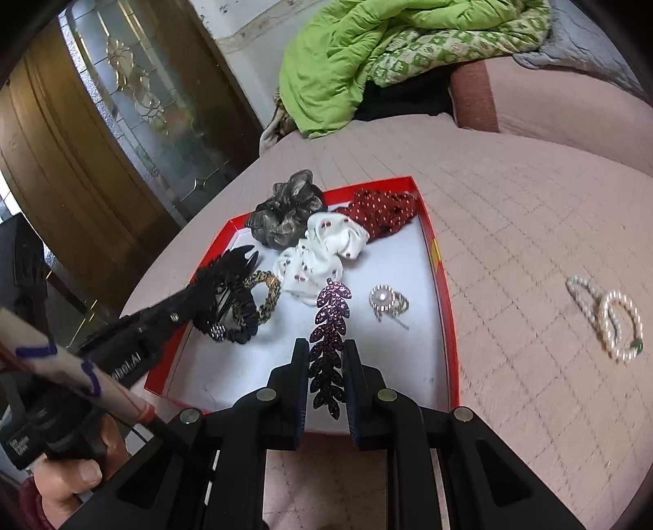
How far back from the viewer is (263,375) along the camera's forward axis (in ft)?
0.612

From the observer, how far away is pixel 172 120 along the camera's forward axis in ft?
2.250

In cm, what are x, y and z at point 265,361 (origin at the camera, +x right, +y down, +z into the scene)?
(-4.6, 6.6, 19.4)

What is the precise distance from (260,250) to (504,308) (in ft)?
0.878

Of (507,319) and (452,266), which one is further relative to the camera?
(452,266)

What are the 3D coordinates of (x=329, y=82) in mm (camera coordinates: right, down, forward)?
(18, -483, 468)

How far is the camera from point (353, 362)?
0.097m

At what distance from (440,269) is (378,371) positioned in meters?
0.109

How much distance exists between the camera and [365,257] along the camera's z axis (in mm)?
234

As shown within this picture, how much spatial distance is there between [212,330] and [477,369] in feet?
0.610

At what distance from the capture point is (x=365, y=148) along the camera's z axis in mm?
434

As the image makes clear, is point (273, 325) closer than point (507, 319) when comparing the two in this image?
No

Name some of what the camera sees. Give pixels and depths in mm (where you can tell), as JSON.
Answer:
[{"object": "black scrunchie", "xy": [241, 321]}, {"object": "pearl brooch", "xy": [383, 301], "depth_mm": 187}, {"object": "glass-panelled wooden door", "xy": [102, 135]}, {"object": "red-rimmed white tray", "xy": [442, 294], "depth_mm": 162}, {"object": "purple leaf-shaped hair clip", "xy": [333, 309], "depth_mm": 139}]

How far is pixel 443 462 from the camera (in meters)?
0.057

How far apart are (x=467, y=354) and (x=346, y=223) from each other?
0.130 meters

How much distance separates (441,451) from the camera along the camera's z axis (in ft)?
0.202

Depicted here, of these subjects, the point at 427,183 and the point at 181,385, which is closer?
the point at 181,385

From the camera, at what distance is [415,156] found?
0.359 meters
